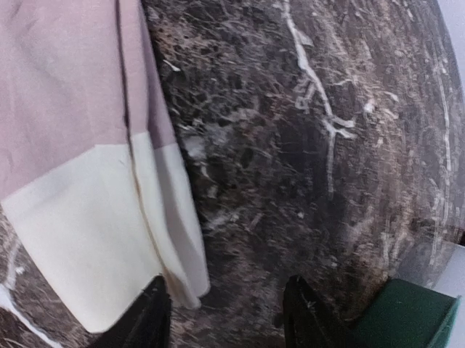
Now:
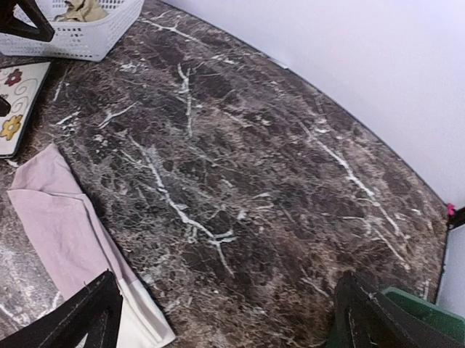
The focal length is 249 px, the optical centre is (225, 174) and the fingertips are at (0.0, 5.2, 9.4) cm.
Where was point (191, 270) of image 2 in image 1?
[282, 160]
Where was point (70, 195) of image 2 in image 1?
out of view
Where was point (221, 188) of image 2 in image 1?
[359, 51]
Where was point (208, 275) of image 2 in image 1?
[302, 182]
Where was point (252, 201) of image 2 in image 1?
[383, 96]
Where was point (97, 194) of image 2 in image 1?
out of view
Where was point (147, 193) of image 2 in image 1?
out of view
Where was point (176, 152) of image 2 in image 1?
out of view
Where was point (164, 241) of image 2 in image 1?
[256, 81]
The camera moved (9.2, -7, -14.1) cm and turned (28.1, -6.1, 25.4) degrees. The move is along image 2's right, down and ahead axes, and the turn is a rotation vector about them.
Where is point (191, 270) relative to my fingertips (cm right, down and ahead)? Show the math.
In image 1: (282, 160)
Lens distortion: small
With the camera's turn undone = (282, 160) rotated by (-28.1, 6.1, -25.4) degrees = (331, 253)
Disparity in x = 331 - 191 = 140 px
Pixels from centre = 331 - 225 = 106 px
Depth = (focal length × move right - pixels from centre × move ahead) / disparity = (249 × 9.2 - 106 × (-14.1)) / 140 = (2290.8 - (-1494.6)) / 140 = 3785.4 / 140 = 27.0 cm
Right of the camera ≈ -3.9 cm
Down from the camera ≈ 11.0 cm
Offset = (right, down, depth) - fingertips = (-3.9, 11.0, 27.0) - (0.0, 5.2, 9.4) = (-3.9, 5.8, 17.6) cm
Would the fingertips close on that exact spot? no
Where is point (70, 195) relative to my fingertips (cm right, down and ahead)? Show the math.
In image 1: out of view, so can't triangulate
Estimated depth ≈ 27.0 cm
Right of the camera ≈ -19.5 cm
Down from the camera ≈ 2.7 cm
Offset = (right, down, depth) - fingertips = (-19.5, 2.7, 27.0) - (0.0, 5.2, 9.4) = (-19.5, -2.5, 17.6) cm
Would the fingertips close on that exact spot? no
